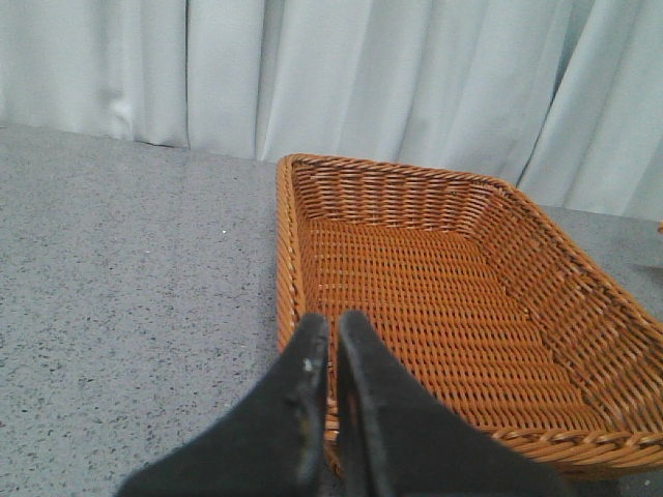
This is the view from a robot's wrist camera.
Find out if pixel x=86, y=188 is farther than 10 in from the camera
yes
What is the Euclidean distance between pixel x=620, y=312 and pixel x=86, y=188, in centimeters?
Approximately 46.1 cm.
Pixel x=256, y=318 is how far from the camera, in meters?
0.365 m from the camera.
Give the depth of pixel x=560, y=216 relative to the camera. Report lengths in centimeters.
66.6 cm, roughly.
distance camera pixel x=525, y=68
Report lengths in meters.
The camera is 0.582 m from pixel x=525, y=68.
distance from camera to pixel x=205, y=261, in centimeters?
Looks like 41.9 cm.
